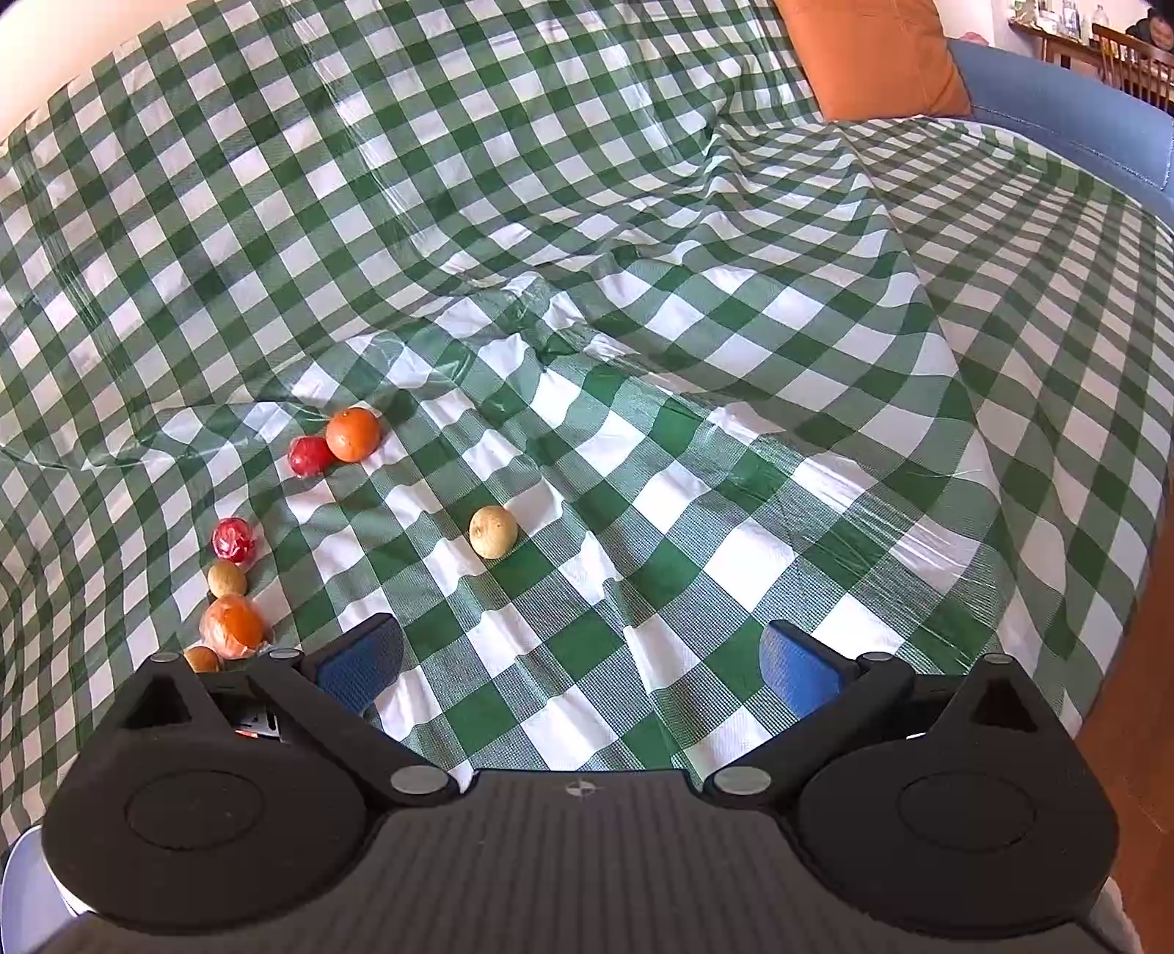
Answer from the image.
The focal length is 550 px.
(1) In the wrist camera's frame, what's the left/right, up/down and forward/back translation from the lone yellow fruit at pixel (x=493, y=531) to the red fruit at pixel (x=310, y=456)?
(A) 14.1 centimetres to the right, 4.4 centimetres up, 7.2 centimetres forward
(B) 14.1 centimetres to the left, 4.4 centimetres up, 7.2 centimetres forward
(C) 14.1 centimetres to the left, 4.4 centimetres down, 7.2 centimetres forward
(D) 14.1 centimetres to the right, 4.4 centimetres down, 7.2 centimetres forward
Solution: B
(2) Is the lone yellow fruit at pixel (x=493, y=531) under 6 centimetres wide?
(A) No
(B) Yes
Solution: B
